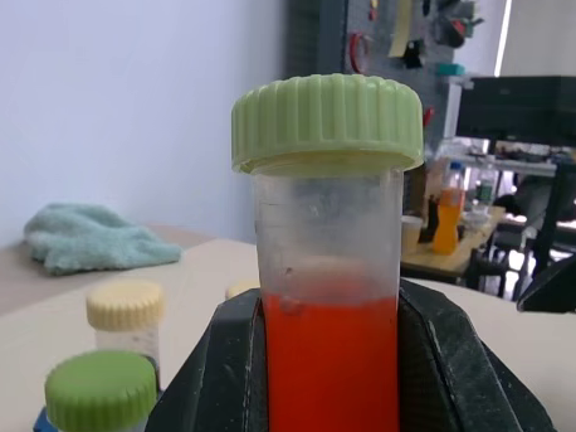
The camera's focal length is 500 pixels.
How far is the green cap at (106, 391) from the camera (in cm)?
15.5
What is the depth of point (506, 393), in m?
0.06
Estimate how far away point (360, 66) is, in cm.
111.1
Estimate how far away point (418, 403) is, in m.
0.07
